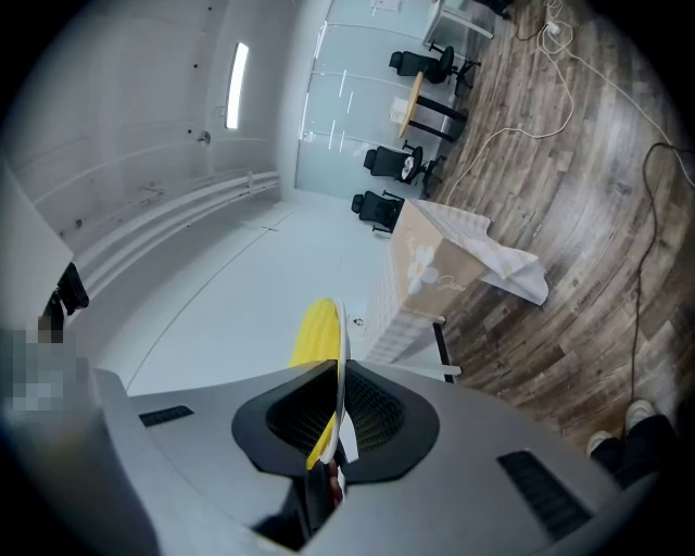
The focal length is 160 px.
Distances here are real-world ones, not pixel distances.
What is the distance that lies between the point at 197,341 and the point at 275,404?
4.277ft

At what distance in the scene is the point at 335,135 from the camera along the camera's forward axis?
7.264ft

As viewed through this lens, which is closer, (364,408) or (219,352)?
(364,408)

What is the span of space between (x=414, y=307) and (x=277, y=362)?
863 millimetres

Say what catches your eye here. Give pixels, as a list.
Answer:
- plate (342, 359)
- corn (313, 331)

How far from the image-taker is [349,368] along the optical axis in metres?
0.096

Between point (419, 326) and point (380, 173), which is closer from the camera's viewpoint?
point (419, 326)

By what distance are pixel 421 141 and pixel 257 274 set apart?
308.2cm

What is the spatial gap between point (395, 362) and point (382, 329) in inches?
18.67

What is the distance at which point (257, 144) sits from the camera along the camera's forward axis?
7.602 ft

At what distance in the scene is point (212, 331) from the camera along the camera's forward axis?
3.082ft

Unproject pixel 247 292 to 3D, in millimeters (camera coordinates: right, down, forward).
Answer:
(-817, 97, 1268)

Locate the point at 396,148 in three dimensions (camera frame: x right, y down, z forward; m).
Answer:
(0.892, -2.215, 2.198)

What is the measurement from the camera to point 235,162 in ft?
7.089

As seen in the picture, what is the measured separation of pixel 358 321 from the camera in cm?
113.3

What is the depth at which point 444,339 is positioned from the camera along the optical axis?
51.69 inches

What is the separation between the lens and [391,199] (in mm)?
2581

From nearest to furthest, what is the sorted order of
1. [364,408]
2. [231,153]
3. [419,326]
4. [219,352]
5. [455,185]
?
[364,408]
[419,326]
[219,352]
[455,185]
[231,153]
